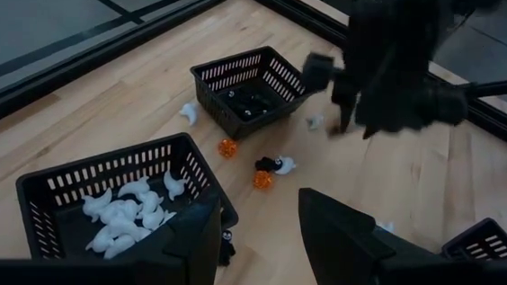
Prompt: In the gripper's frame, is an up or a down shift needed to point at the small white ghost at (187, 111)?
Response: Shift down.

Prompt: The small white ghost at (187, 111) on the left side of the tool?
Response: yes

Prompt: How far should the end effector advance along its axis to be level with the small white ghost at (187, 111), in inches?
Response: 12 inches or so.

